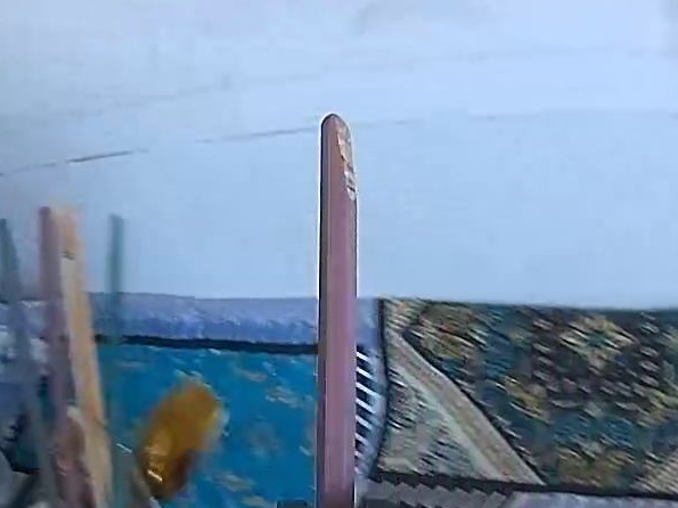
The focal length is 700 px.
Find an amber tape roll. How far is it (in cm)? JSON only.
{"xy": [177, 443], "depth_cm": 25.2}
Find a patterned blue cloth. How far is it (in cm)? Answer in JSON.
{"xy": [604, 386], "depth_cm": 35.4}
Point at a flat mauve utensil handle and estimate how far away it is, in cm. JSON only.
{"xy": [339, 306], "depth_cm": 12.8}
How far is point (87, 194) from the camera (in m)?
0.422
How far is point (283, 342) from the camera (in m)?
0.428
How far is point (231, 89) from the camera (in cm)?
33.7
